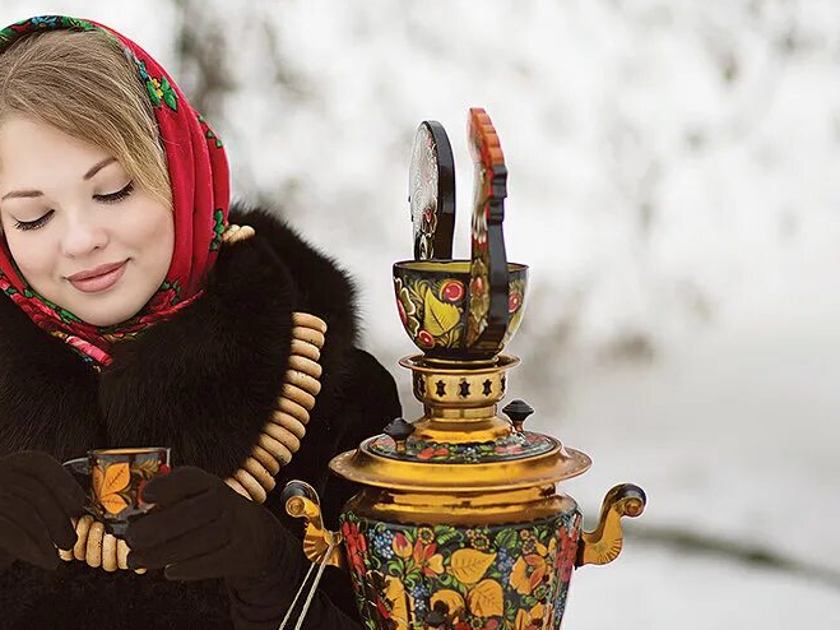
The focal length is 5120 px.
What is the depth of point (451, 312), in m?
4.261
